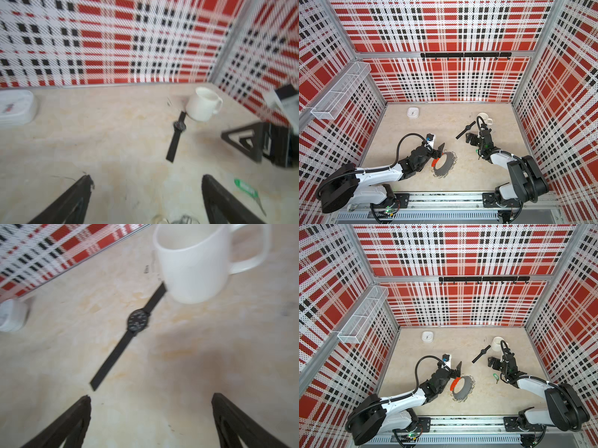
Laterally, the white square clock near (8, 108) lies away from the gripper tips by 13 in to the left.
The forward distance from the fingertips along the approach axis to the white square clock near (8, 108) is 9 in.
